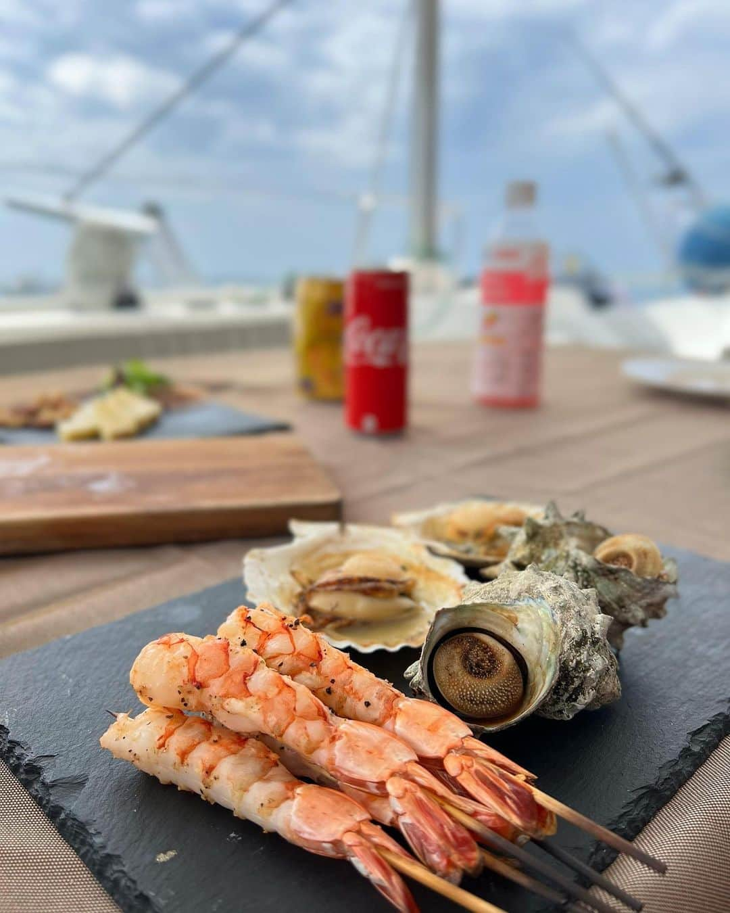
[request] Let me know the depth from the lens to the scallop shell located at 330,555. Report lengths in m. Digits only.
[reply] 0.551
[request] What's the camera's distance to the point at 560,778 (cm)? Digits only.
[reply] 38.4
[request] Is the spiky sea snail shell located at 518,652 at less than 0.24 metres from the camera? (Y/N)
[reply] N
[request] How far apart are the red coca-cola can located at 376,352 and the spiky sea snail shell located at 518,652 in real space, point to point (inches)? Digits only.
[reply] 18.0
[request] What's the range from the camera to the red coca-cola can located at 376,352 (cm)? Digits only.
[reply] 82.1
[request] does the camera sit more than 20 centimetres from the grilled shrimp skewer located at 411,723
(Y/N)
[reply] Y
